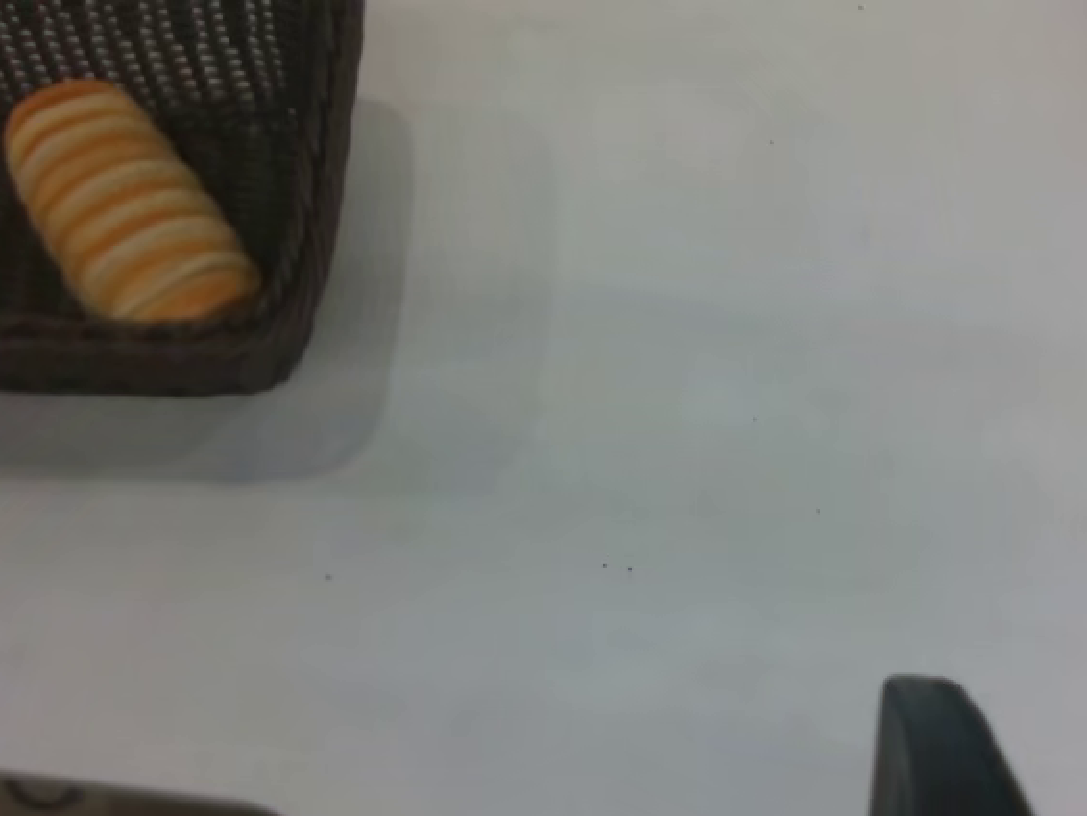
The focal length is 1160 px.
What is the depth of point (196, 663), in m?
0.433
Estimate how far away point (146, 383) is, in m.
0.443
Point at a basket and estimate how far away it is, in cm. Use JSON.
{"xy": [248, 81], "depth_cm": 51.6}
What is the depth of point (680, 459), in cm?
47.0
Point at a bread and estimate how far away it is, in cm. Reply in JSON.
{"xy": [146, 248], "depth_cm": 44.1}
